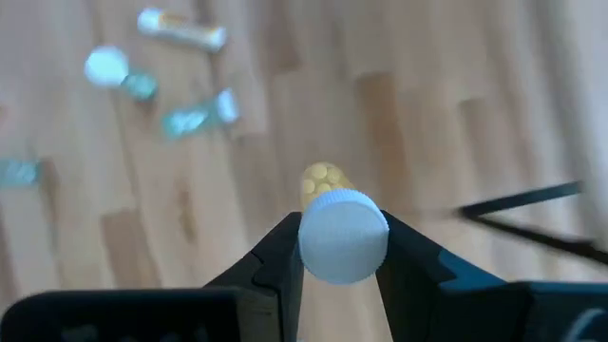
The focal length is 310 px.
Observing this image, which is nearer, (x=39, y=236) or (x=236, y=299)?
(x=236, y=299)

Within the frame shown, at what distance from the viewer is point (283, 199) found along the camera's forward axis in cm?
29.2

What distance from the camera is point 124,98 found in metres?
0.285

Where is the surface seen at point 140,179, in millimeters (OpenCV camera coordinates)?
(-159, 7, 287)

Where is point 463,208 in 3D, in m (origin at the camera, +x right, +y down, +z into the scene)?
(0.149, 0.036, 0.297)

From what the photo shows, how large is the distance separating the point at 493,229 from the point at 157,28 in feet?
1.216

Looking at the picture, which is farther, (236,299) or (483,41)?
(483,41)

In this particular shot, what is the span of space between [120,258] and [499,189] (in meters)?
0.370

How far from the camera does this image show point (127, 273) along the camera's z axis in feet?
0.944

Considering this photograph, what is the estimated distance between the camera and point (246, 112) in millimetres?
289

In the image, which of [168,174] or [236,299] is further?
[168,174]

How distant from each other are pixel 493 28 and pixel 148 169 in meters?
0.356

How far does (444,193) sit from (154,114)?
0.936 feet

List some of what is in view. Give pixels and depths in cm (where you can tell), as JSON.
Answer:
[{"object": "yellowish vial", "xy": [180, 28], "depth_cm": 28.5}, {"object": "yellow pill vial", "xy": [324, 180]}]

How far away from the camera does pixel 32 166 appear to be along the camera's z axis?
282mm

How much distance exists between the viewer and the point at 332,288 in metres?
0.295

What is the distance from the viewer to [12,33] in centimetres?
28.2

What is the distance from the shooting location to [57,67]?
28.3 cm
